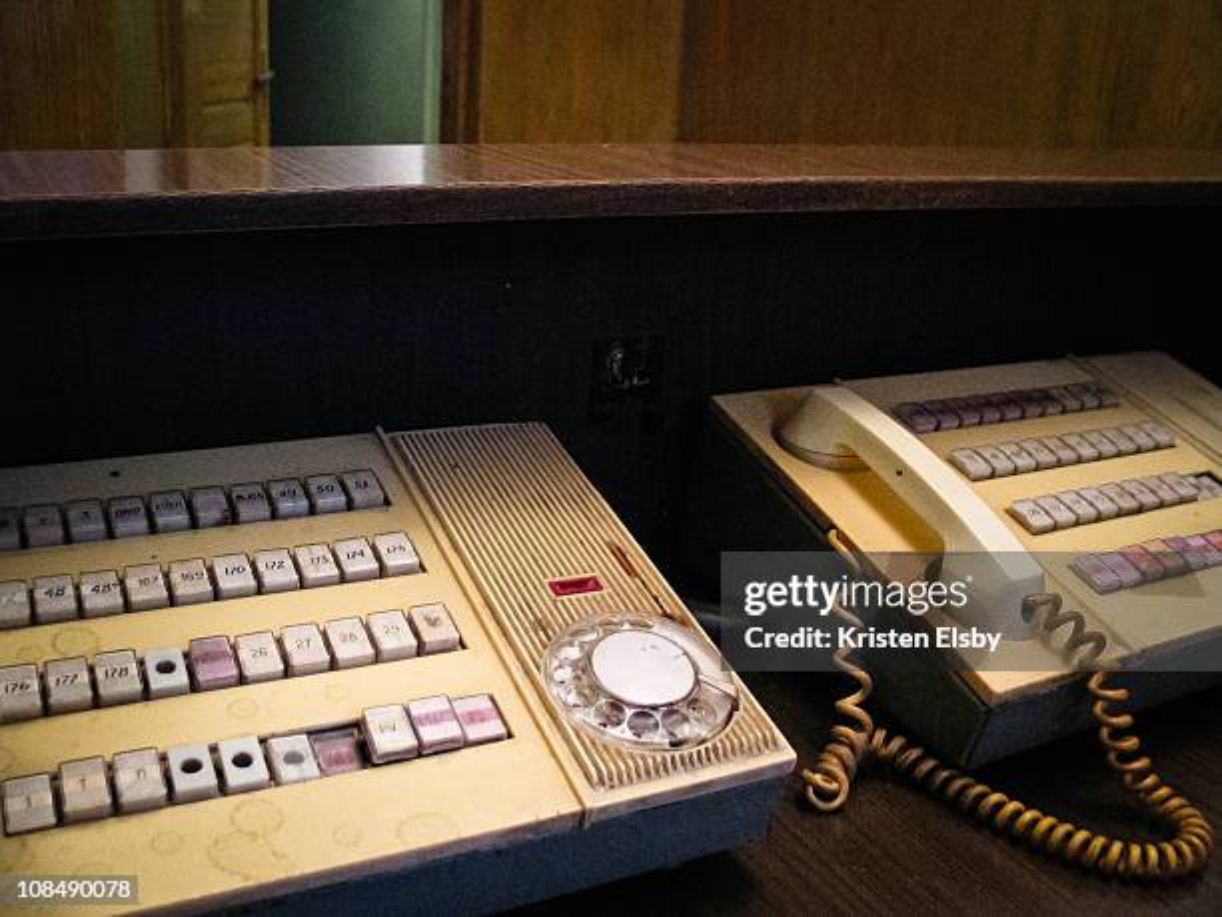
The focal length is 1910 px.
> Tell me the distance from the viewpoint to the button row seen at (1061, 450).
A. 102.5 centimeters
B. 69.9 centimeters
A
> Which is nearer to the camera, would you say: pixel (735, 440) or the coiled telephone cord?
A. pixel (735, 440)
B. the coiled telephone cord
B
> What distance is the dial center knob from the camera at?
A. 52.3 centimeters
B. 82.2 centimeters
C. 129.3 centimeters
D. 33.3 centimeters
B
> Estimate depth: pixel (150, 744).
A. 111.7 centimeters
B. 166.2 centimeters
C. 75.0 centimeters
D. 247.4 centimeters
C
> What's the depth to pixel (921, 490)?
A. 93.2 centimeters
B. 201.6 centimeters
A
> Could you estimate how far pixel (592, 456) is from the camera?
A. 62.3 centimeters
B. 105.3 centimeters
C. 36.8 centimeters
B
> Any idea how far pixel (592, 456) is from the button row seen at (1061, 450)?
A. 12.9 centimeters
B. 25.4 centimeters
B
